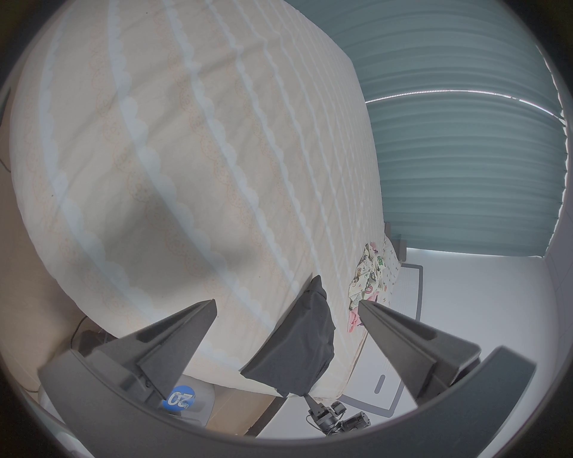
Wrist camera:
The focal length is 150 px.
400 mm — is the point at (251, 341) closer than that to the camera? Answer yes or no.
Yes.
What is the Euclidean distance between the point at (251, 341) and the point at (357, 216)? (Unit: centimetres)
About 51.3 cm.
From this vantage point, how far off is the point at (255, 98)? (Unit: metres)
About 0.167 m.
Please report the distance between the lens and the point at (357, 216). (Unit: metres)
About 0.540 m.
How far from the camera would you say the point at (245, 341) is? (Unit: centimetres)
About 17.6 cm.
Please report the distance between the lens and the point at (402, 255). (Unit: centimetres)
About 153.9 cm.
